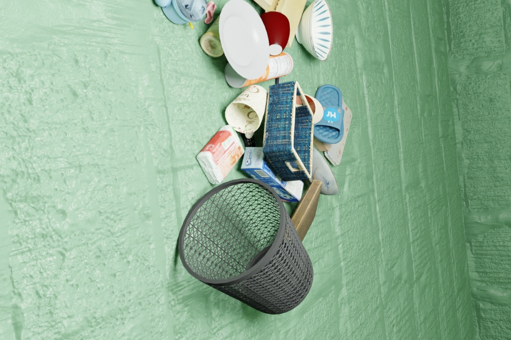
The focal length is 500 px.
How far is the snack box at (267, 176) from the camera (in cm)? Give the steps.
Opposite edges: (244, 152), (301, 197)
Actual size across the line of sight ~ 17.4 cm
Size in pixels = sqrt((301 - 244)**2 + (197 - 152)**2) = 73 px
Depth = focal length * actual size / size in pixels = 500 * 17.4 / 73 = 119.2 cm
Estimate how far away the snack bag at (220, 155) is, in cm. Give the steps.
Opposite edges: (237, 134), (204, 173)
Actual size across the line of sight ~ 11.0 cm
Size in pixels = sqrt((237 - 204)**2 + (173 - 134)**2) = 51 px
Depth = focal length * actual size / size in pixels = 500 * 11.0 / 51 = 107.8 cm
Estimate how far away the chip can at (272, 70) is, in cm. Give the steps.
Opposite edges: (224, 77), (293, 63)
Actual size across the line of sight ~ 16.8 cm
Size in pixels = sqrt((293 - 224)**2 + (77 - 63)**2) = 70 px
Depth = focal length * actual size / size in pixels = 500 * 16.8 / 70 = 120.0 cm
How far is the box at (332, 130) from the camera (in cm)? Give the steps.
Opposite edges: (334, 86), (331, 163)
Actual size across the line of sight ~ 24.0 cm
Size in pixels = sqrt((334 - 331)**2 + (163 - 86)**2) = 77 px
Depth = focal length * actual size / size in pixels = 500 * 24.0 / 77 = 155.8 cm
